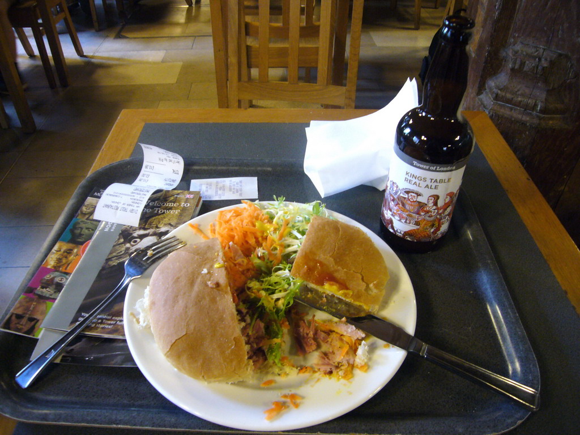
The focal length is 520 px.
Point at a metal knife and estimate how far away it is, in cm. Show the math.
Pixel: (416, 345)
Endpoints: (299, 290), (537, 403)
Apparent size = √((537 − 299)² + (403 − 290)²) = 263 px
True size ≈ 19.0 cm
Depth = focal length × true size ÷ apparent size = 520 × 19.0 ÷ 263 = 37.6 cm
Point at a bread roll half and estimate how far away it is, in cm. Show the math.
Pixel: (197, 315)
Endpoints: (178, 250), (217, 381)
Apparent size = √((217 − 178)² + (381 − 250)²) = 137 px
True size ≈ 9.5 cm
Depth = focal length × true size ÷ apparent size = 520 × 9.5 ÷ 137 = 36.1 cm
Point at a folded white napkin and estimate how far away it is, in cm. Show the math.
Pixel: (356, 146)
Endpoints: (312, 181), (417, 96)
Apparent size = √((417 − 312)² + (181 − 96)²) = 135 px
True size ≈ 14.3 cm
Depth = focal length × true size ÷ apparent size = 520 × 14.3 ÷ 135 = 55.1 cm
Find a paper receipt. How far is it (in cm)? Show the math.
Pixel: (141, 188)
Endpoints: (99, 220), (178, 154)
Apparent size = √((178 − 99)² + (220 − 154)²) = 103 px
True size ≈ 10.4 cm
Depth = focal length × true size ÷ apparent size = 520 × 10.4 ÷ 103 = 52.5 cm
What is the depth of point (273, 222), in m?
0.466
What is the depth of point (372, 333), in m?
0.382
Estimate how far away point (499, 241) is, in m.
0.481
